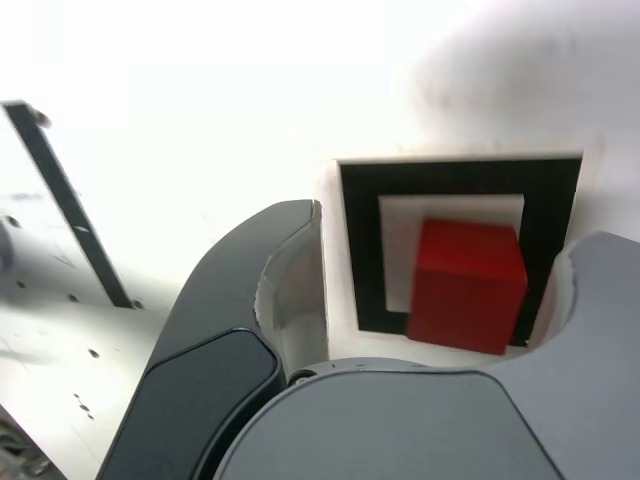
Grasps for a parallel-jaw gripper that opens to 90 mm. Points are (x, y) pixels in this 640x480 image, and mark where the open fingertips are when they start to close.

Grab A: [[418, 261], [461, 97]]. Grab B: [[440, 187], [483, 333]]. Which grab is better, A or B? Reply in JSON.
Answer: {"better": "B", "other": "finger_hits_object"}

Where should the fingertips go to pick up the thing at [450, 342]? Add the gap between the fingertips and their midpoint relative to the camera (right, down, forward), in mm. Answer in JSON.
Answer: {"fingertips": [[393, 261], [534, 281]], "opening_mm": 63, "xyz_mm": [67, 14, 180]}

